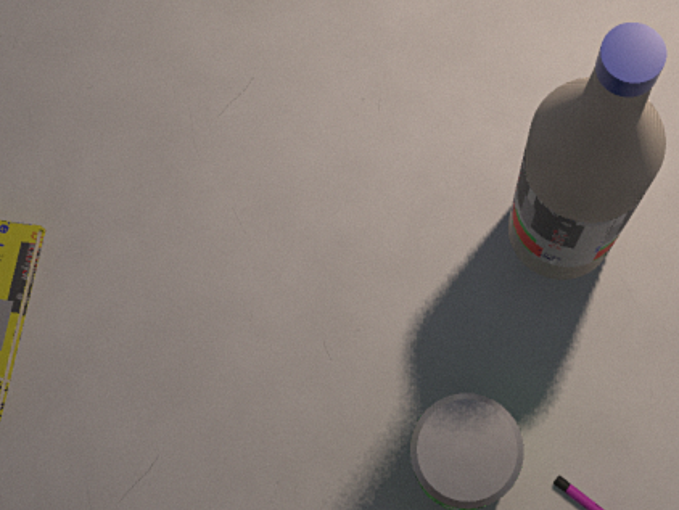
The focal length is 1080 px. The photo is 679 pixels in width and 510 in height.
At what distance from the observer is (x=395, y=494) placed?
0.74 metres

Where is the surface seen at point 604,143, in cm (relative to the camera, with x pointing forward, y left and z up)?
(54.6, -13.6, 5.7)

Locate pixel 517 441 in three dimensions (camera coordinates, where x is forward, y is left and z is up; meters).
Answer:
(0.620, -0.103, -0.108)

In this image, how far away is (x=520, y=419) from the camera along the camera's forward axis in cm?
74.3

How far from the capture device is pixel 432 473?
0.62 metres

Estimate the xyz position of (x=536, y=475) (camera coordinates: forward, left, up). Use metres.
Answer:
(0.733, -0.135, -0.150)

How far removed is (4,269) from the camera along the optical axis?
0.79 m

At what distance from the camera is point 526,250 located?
73.3 centimetres

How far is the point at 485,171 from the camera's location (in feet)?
2.59

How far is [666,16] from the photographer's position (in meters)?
0.81

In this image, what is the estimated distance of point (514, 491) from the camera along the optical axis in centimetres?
73.1

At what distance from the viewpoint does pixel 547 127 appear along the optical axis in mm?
577
